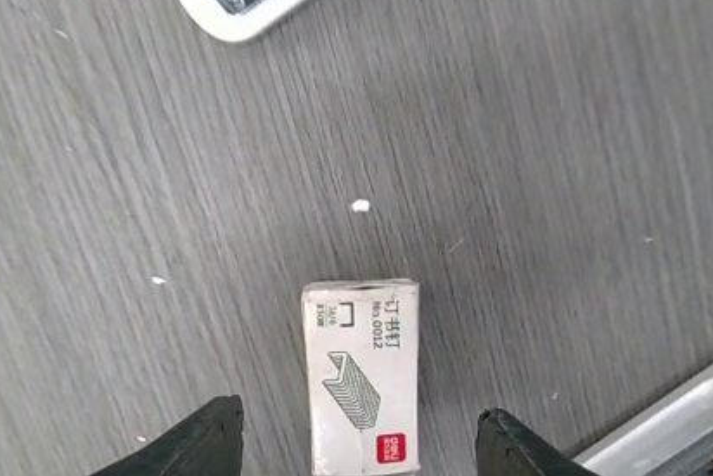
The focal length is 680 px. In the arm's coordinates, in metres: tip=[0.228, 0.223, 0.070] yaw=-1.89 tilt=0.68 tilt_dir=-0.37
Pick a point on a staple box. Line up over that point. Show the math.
Staple box: at (360, 324)
Where the gripper would land: (354, 376)
Gap right in the picture ~ 0.002 m
Gap up in the picture ~ 0.014 m
Picture right, in the arm's axes = (cos(yaw), sin(yaw)) = (cos(-1.89), sin(-1.89)) = (-0.314, -0.949)
Picture up, in the arm's axes = (-sin(yaw), cos(yaw)) = (0.949, -0.314)
Move = gap right * picture right + gap up * picture up = 0.002 * (-0.314, -0.949) + 0.014 * (0.949, -0.314) = (0.013, -0.006) m
Goal = tip + move = (0.228, 0.223) + (0.013, -0.006) = (0.241, 0.217) m
Length of the move = sqrt(0.013**2 + (-0.006)**2) = 0.014 m
Already lined up (within 0.02 m)? 0.014 < 0.02, so yes
